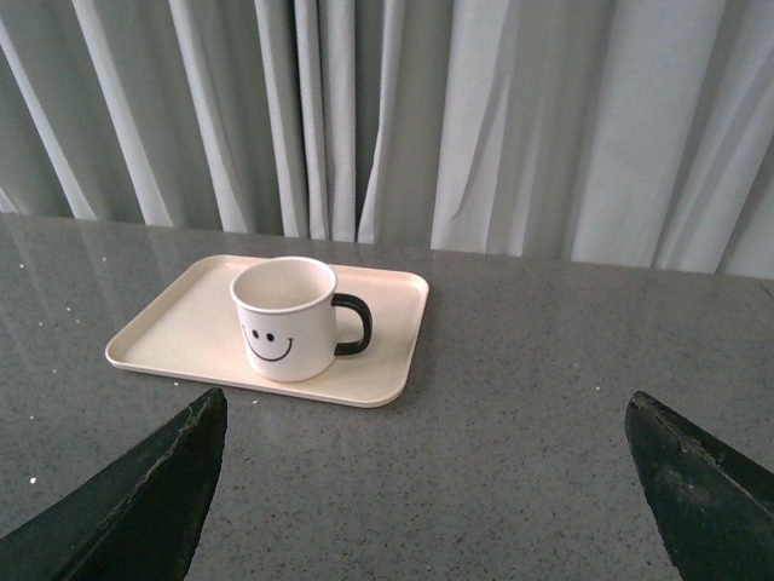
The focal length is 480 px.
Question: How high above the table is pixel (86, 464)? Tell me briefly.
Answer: It's 0 millimeters up.

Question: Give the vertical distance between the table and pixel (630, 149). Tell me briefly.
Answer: It's 160 millimeters up.

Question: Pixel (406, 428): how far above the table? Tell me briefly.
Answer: Its height is 0 millimeters.

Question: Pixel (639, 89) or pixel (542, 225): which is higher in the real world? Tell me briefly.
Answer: Pixel (639, 89) is higher.

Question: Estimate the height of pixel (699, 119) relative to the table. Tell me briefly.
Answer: Its height is 195 millimeters.

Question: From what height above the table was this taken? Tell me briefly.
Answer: The camera is at 308 millimeters.

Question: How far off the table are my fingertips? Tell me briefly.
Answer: The tips are 236 millimeters up.

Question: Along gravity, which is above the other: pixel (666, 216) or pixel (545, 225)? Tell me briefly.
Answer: Pixel (666, 216) is higher.

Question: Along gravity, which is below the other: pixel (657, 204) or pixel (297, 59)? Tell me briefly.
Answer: It's pixel (657, 204).

